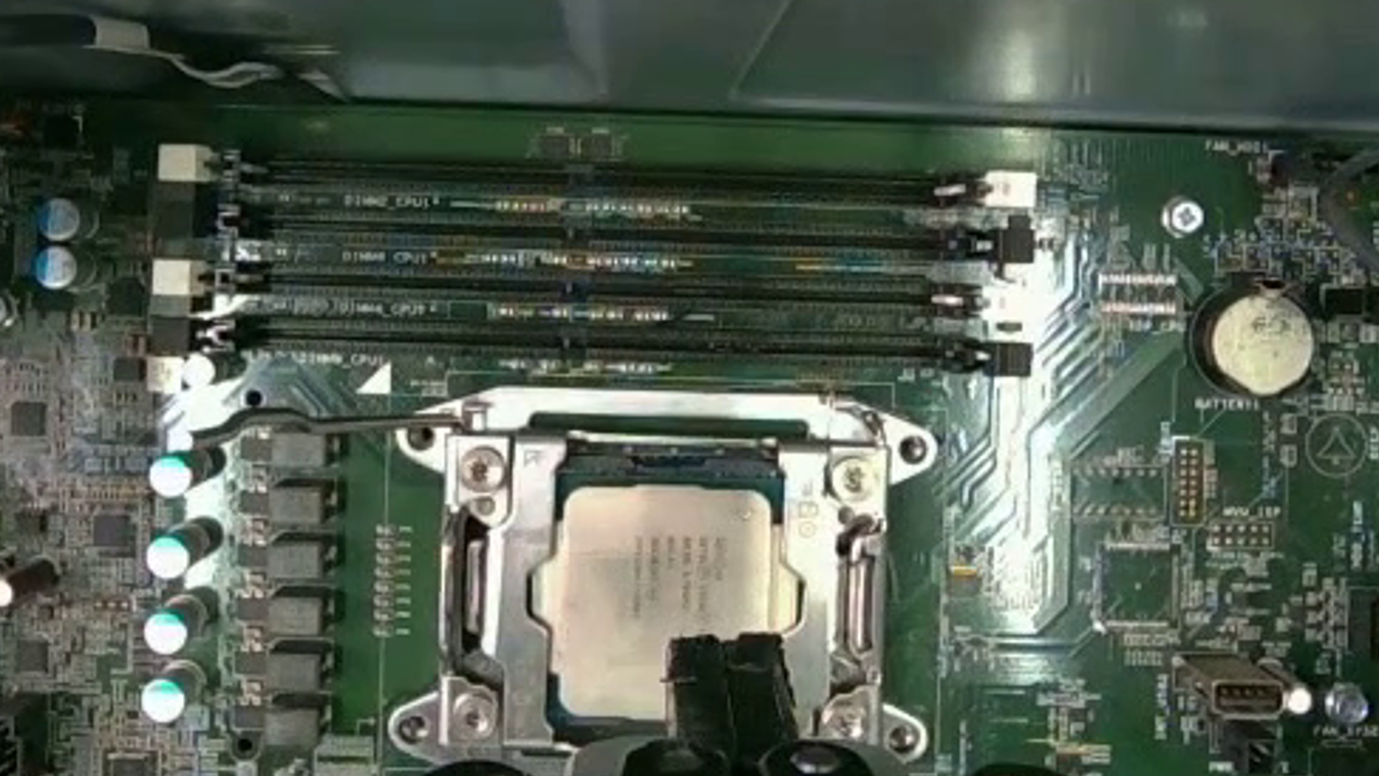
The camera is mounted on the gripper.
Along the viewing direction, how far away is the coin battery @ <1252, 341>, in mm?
about 216 millimetres
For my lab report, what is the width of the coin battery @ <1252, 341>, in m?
about 0.023 metres
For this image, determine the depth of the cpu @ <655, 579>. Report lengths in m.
about 0.210 metres
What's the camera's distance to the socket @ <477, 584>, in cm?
about 21.1 centimetres
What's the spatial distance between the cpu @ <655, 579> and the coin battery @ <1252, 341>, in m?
about 0.124 metres
